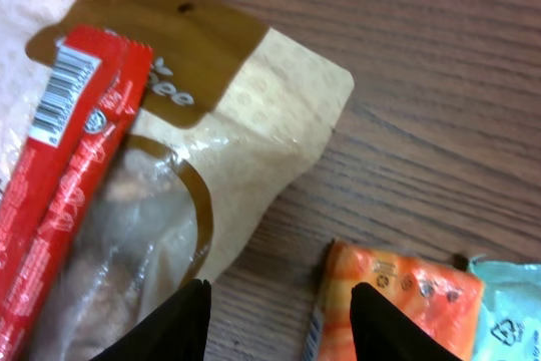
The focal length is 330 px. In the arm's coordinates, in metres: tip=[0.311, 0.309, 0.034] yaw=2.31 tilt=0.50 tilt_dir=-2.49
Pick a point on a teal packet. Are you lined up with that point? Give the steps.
Teal packet: at (540, 325)
Going straight down, the gripper lands at: (278, 268)
Offset right in the picture ≈ 0.093 m
Offset up in the picture ≈ -0.016 m
Picture right, in the arm's axes = (cos(yaw), sin(yaw)) = (cos(2.31), sin(2.31)) = (-0.674, 0.739)
Picture up, in the arm's axes = (-sin(yaw), cos(yaw)) = (-0.739, -0.674)
Move = offset right · picture right + offset up · picture up = 0.093 · (-0.674, 0.739) + (-0.016) · (-0.739, -0.674) = (-0.051, 0.080) m
Target = tip + move = (0.311, 0.309) + (-0.051, 0.080) = (0.260, 0.389) m
Length of the move = √((-0.051)² + 0.080²) = 0.095 m
Lined up (within 0.02 m)? 0.095 ≥ 0.02, so no
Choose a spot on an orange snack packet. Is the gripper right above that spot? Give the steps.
Orange snack packet: at (436, 292)
Going straight down, the gripper lands at: (278, 268)
Offset right in the picture ≈ 0.053 m
Offset up in the picture ≈ -0.002 m
Picture right, in the arm's axes = (cos(yaw), sin(yaw)) = (cos(2.31), sin(2.31)) = (-0.674, 0.739)
Picture up, in the arm's axes = (-sin(yaw), cos(yaw)) = (-0.739, -0.674)
Move = offset right · picture right + offset up · picture up = 0.053 · (-0.674, 0.739) + (-0.002) · (-0.739, -0.674) = (-0.034, 0.041) m
Target = tip + move = (0.311, 0.309) + (-0.034, 0.041) = (0.277, 0.350) m
Length of the move = √((-0.034)² + 0.041²) = 0.053 m
Lined up (within 0.02 m)? 0.053 ≥ 0.02, so no
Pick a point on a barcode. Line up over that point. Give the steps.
Barcode: at (75, 64)
Going straight down, the gripper lands at: (278, 268)
Offset right in the picture ≈ -0.069 m
Offset up in the picture ≈ 0.073 m
Picture right, in the arm's axes = (cos(yaw), sin(yaw)) = (cos(2.31), sin(2.31)) = (-0.674, 0.739)
Picture up, in the arm's axes = (-sin(yaw), cos(yaw)) = (-0.739, -0.674)
Move = offset right · picture right + offset up · picture up = -0.069 · (-0.674, 0.739) + 0.073 · (-0.739, -0.674) = (-0.007, -0.100) m
Target = tip + move = (0.311, 0.309) + (-0.007, -0.100) = (0.304, 0.209) m
Length of the move = √((-0.007)² + (-0.100)²) = 0.100 m
Lined up before the move (within 0.02 m)? 0.100 ≥ 0.02, so no
